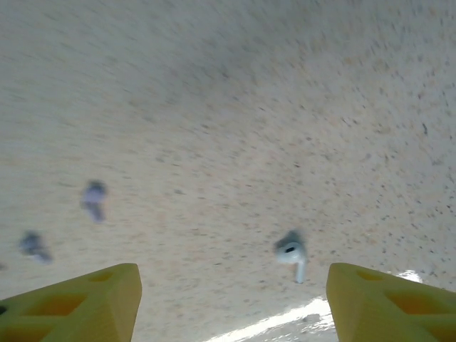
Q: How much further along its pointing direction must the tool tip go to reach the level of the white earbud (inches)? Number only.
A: 3.9
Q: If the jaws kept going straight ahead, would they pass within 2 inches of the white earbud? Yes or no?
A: No
